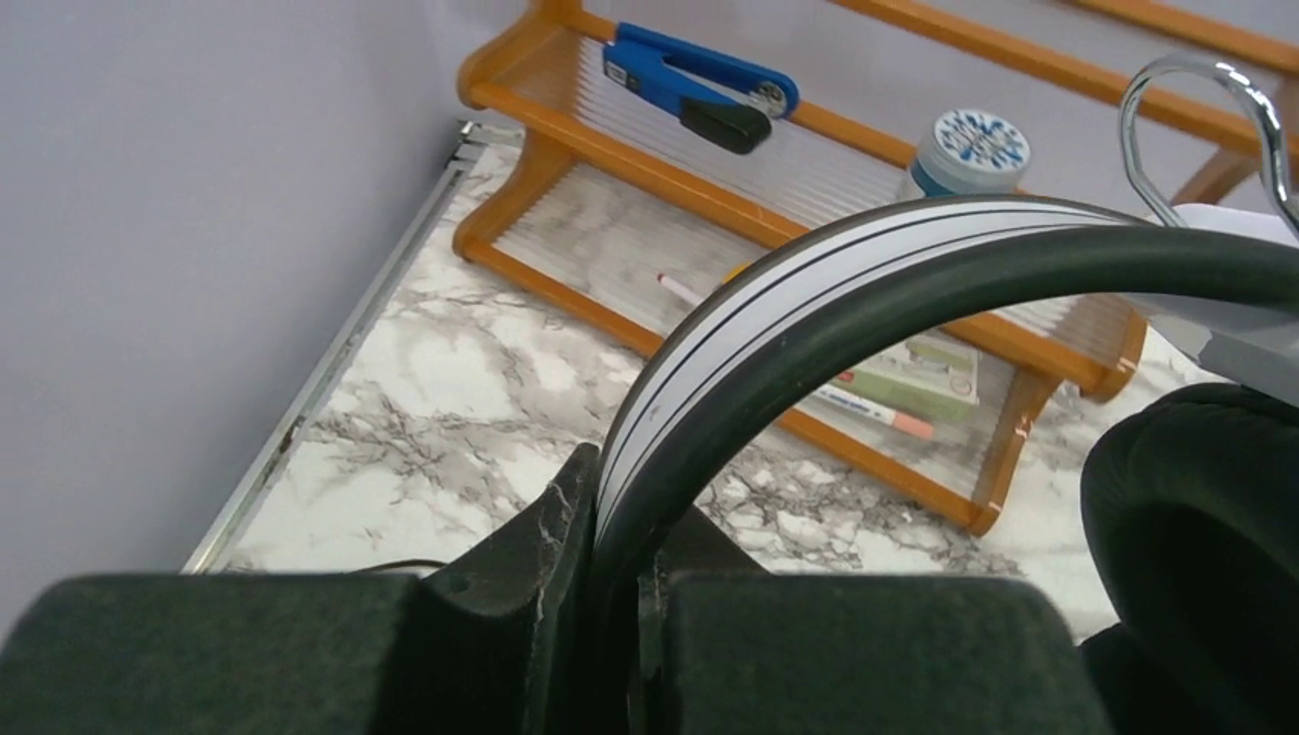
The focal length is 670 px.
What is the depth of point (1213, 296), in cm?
8.3
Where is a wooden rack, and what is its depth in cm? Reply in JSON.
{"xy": [521, 77], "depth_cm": 53.0}
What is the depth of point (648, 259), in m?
0.625
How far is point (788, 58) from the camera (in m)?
0.520
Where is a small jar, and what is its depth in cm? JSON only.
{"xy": [971, 153], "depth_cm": 39.3}
